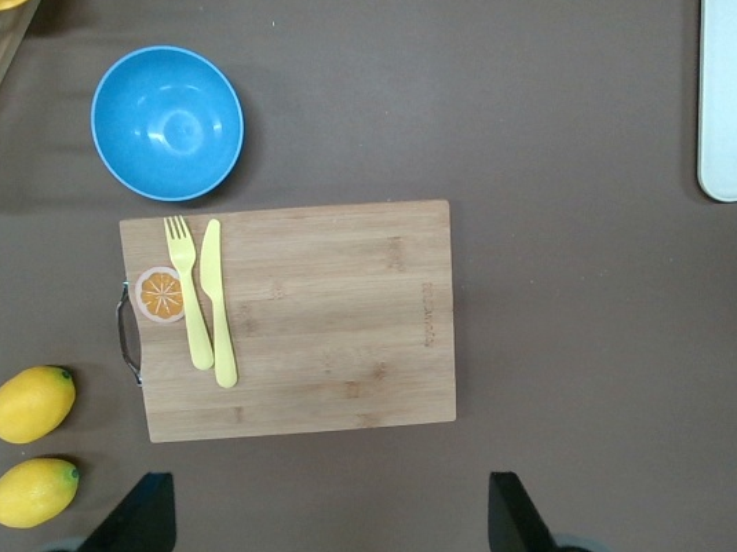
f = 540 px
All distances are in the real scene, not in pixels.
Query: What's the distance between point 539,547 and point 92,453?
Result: Around 586 mm
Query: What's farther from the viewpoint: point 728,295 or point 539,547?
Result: Point 728,295
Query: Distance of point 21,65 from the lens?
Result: Around 514 mm
